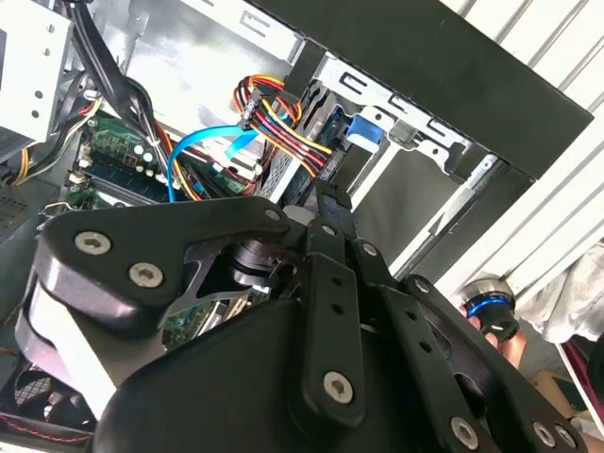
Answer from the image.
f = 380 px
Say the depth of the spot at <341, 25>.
The depth is 14.4 cm.
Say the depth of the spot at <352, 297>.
The depth is 8.8 cm.
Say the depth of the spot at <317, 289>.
The depth is 8.4 cm.
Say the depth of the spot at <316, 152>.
The depth is 19.0 cm.
